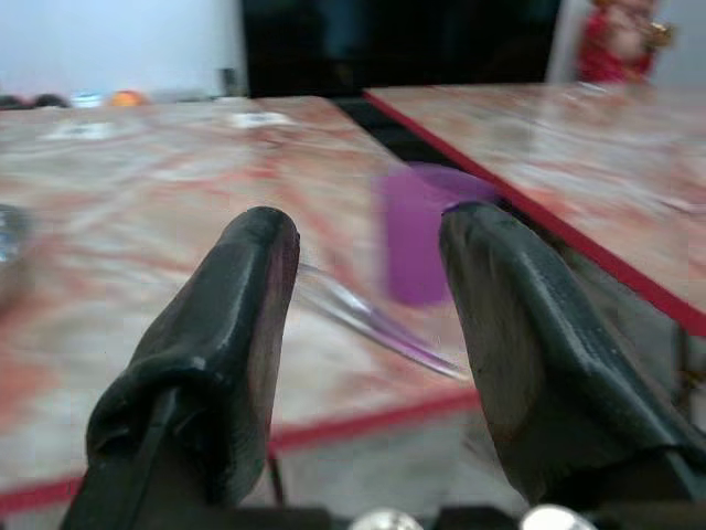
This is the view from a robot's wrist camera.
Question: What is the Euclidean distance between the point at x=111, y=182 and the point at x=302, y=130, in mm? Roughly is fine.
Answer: approx 316 millimeters

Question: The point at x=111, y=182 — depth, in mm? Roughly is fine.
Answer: It's about 489 millimeters away.

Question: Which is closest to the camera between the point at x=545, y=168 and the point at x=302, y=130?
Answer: The point at x=545, y=168 is the nearer one.

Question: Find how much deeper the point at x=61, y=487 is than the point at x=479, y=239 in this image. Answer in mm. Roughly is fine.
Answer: Depth difference is 109 millimeters.

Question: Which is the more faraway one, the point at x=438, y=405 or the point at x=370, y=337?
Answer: The point at x=370, y=337 is the farther one.

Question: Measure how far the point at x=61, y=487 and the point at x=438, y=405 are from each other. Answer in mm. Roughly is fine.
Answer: Roughly 176 millimeters in a straight line.

